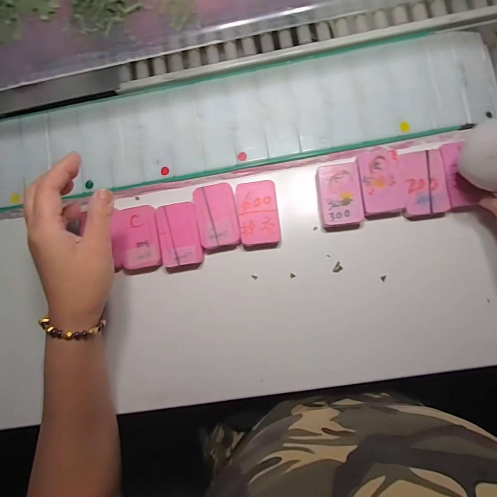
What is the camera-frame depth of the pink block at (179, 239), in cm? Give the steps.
Edge pixels: (173, 203), (184, 267)
Physical span across the line of sight ≈ 7.6 cm
Span in the image = √((184 - 173)² + (267 - 203)²) = 65 px
Focal length ≈ 310 px
Distance = focal length · physical span / span in the image = 310 · 7.6 / 65 = 36.2 cm
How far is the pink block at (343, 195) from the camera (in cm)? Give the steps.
Edge pixels: (334, 164), (343, 228)
Physical span across the line of sight ≈ 7.4 cm
Span in the image = √((343 - 334)² + (228 - 164)²) = 65 px
Distance = focal length · physical span / span in the image = 310 · 7.4 / 65 = 35.3 cm
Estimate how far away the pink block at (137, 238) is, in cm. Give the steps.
Edge pixels: (137, 206), (137, 271)
Physical span across the line of sight ≈ 7.7 cm
Span in the image = 271 - 206 = 65 px
Distance = focal length · physical span / span in the image = 310 · 7.7 / 65 = 36.7 cm
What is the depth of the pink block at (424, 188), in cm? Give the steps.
Edge pixels: (418, 151), (428, 216)
Physical span across the line of sight ≈ 7.3 cm
Span in the image = √((428 - 418)² + (216 - 151)²) = 66 px
Distance = focal length · physical span / span in the image = 310 · 7.3 / 66 = 34.3 cm
